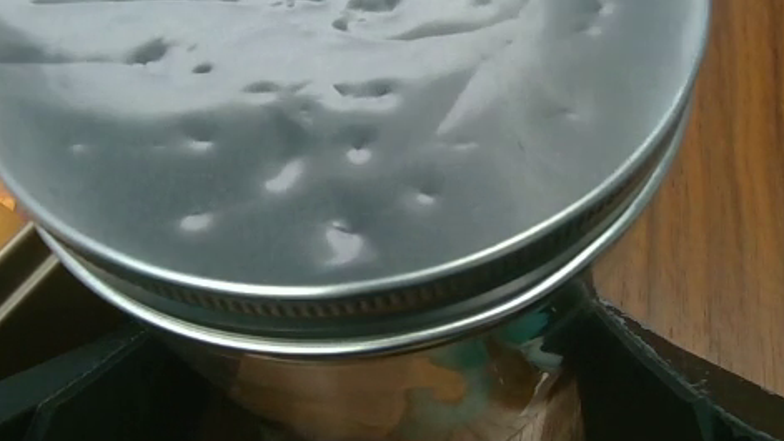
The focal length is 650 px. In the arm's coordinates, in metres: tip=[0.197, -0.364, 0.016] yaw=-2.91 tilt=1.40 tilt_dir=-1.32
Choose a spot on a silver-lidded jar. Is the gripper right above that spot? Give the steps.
Silver-lidded jar: pixel (328, 74)
Spot straight below the gripper: (394, 312)
Offset right in the picture ≈ 0.004 m
Offset up in the picture ≈ -0.012 m, ignoring height (the point only appears above the landing spot because of the viewpoint)
Picture right, in the arm's axes = (cos(yaw), sin(yaw)) = (cos(-2.91), sin(-2.91)) = (-0.973, -0.230)
Picture up, in the arm's axes = (-sin(yaw), cos(yaw)) = (0.230, -0.973)
Move = offset right · picture right + offset up · picture up = 0.004 · (-0.973, -0.230) + (-0.012) · (0.230, -0.973) = (-0.007, 0.011) m
Goal = tip + move = (0.197, -0.364) + (-0.007, 0.011) = (0.190, -0.353) m
Distance to move = √((-0.007)² + 0.011²) = 0.013 m
Lined up (within 0.02 m)? 0.013 < 0.02, so yes
